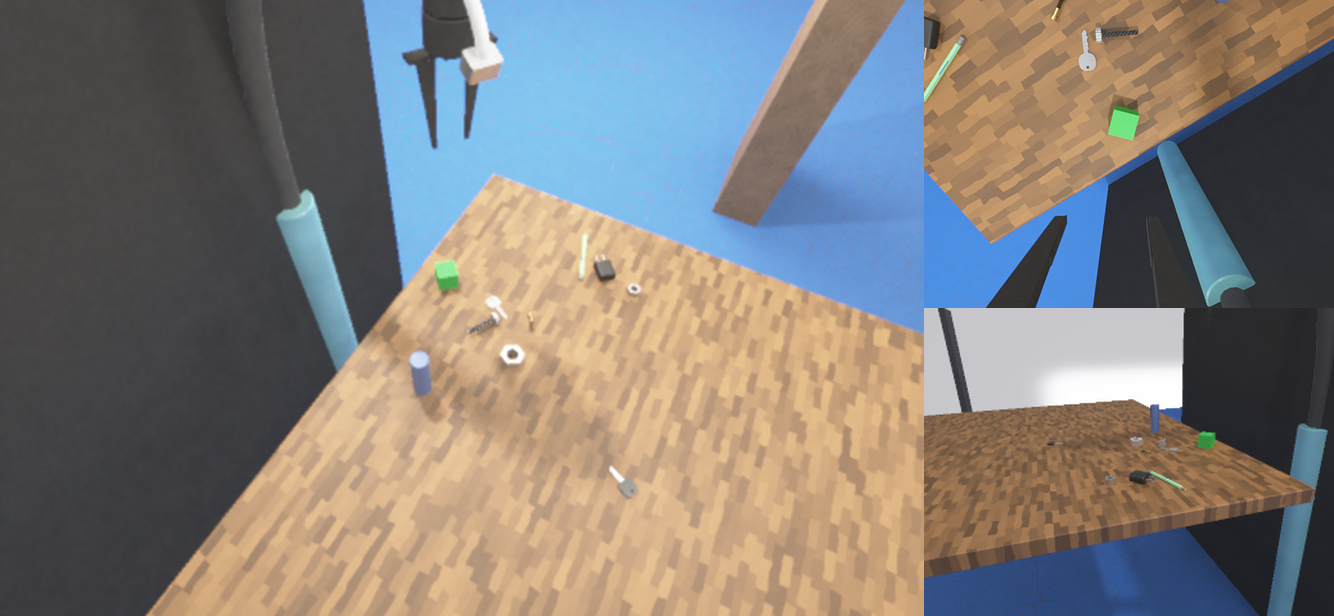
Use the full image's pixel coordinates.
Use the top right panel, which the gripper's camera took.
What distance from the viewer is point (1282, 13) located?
0.397m

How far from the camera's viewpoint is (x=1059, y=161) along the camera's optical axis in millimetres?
455

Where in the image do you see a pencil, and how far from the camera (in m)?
(943,67), 0.406 m

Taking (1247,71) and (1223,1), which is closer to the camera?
(1223,1)

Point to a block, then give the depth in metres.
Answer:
[1123, 122], 0.404 metres

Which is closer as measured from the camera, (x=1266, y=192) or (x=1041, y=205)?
(x=1041, y=205)

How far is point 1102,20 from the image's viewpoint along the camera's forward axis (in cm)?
39.7

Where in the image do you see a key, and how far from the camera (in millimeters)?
[1086, 56], 407 millimeters

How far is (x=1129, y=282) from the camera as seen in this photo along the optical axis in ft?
2.270

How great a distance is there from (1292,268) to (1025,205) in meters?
0.435

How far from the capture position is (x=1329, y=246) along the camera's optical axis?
48.7 centimetres

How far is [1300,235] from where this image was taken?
1.756ft

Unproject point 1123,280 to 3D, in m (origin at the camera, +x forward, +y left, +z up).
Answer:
(0.710, 0.013, -0.293)

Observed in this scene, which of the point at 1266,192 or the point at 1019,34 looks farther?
the point at 1266,192

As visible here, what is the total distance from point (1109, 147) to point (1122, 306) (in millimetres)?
379

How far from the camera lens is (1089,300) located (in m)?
1.534

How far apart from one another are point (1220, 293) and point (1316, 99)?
0.711m

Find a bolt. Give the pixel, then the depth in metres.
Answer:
(1112, 34), 0.391 metres

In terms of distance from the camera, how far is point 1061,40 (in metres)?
0.404

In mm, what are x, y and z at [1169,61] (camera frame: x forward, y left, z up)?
(413, -55, 125)

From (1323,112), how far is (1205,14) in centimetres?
62.7
